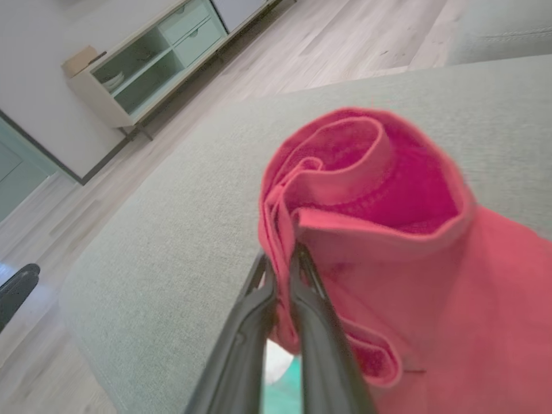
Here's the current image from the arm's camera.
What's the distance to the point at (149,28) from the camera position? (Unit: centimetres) Depth: 183.0 cm.
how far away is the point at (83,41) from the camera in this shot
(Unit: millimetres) 1889 mm, roughly.
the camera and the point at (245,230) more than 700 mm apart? nope
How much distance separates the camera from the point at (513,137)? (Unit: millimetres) Close to 204 mm.
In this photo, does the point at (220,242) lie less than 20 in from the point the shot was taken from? yep
